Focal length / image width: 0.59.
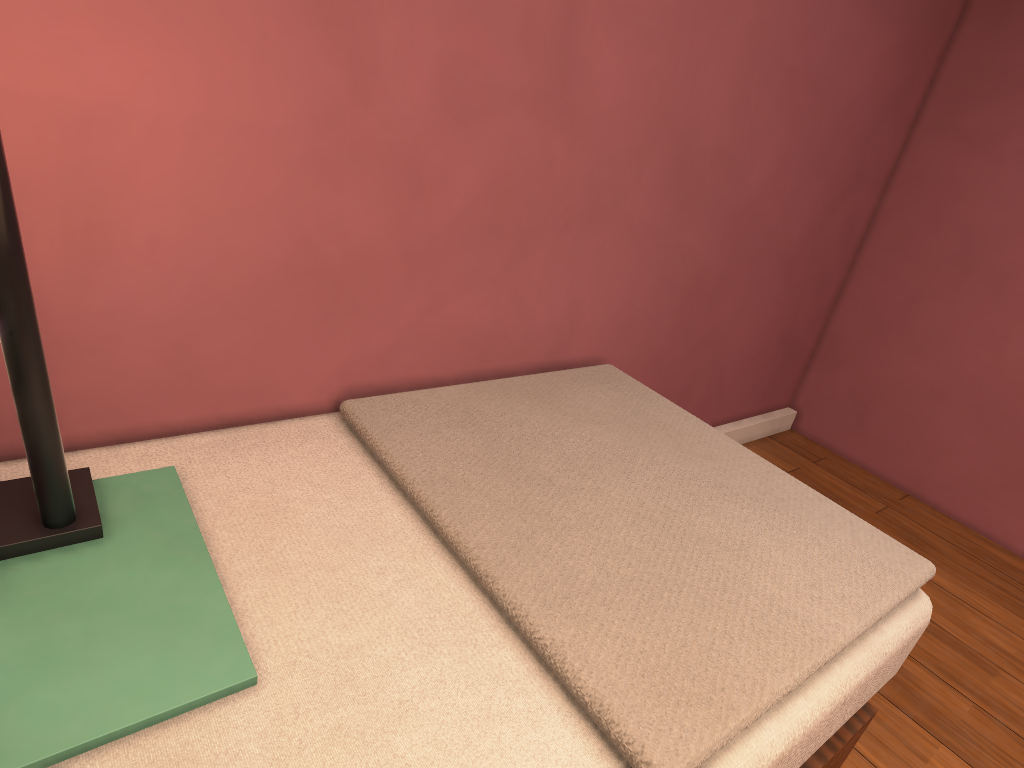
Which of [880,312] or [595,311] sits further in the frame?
[880,312]

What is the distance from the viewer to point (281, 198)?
1421mm

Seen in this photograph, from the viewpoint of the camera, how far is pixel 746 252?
265.9 cm

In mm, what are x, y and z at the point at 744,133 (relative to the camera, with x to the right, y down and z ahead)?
(864, -931, 2290)

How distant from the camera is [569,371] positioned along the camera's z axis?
2217 mm

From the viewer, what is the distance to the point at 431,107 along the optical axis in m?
1.533

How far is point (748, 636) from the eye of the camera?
47.35 inches

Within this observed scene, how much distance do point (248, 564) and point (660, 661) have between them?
791 millimetres

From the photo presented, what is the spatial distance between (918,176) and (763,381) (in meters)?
1.222

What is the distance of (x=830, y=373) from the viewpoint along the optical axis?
3.455 metres

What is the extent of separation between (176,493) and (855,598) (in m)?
1.492

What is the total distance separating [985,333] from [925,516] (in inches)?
36.14

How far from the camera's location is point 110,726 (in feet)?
2.793

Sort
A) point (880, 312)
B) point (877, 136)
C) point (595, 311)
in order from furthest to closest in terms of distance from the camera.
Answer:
1. point (880, 312)
2. point (877, 136)
3. point (595, 311)

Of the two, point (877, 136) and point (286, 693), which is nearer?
point (286, 693)

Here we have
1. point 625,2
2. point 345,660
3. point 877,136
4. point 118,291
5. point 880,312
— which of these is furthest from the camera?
point 880,312

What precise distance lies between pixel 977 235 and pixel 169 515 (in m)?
3.404

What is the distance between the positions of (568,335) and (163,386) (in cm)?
129.4

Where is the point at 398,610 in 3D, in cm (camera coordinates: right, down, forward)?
(-21.3, 42.5, 115.6)

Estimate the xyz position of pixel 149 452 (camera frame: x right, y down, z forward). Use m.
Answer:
(-0.840, 0.159, 1.429)

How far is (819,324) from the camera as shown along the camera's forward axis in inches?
134.34

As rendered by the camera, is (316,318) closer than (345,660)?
No

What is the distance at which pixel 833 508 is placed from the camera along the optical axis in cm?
170.9
